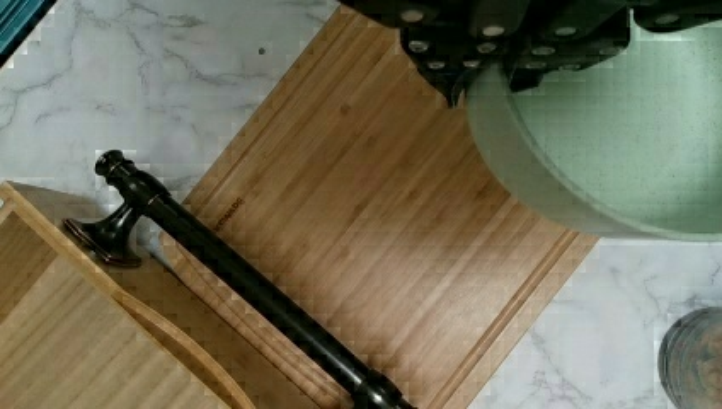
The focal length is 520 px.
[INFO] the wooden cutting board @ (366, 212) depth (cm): 45.6
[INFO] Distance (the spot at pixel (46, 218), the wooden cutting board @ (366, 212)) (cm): 23.9
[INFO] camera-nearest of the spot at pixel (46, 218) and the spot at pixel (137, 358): spot at pixel (46, 218)
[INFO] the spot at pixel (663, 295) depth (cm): 44.4
